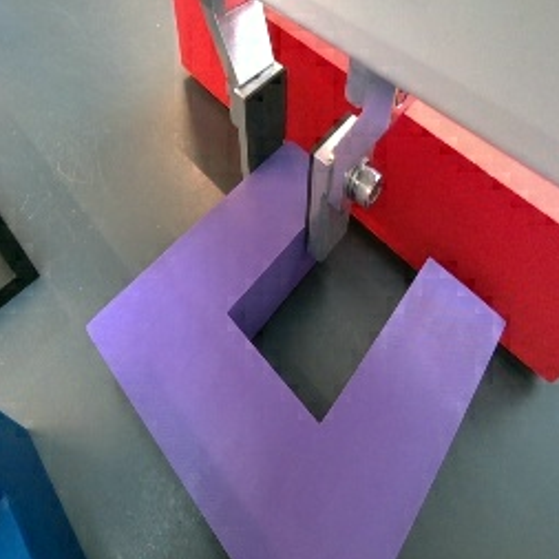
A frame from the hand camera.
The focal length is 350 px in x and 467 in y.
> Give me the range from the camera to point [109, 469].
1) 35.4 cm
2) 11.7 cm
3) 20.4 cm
2
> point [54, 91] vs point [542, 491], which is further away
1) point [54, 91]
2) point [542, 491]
1
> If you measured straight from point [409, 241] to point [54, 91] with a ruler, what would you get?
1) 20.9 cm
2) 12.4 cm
1
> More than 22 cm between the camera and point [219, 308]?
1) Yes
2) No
2
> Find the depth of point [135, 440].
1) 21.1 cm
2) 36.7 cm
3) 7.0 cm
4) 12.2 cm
4
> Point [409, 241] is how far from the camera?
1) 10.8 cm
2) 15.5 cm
2
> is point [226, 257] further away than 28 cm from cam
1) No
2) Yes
1
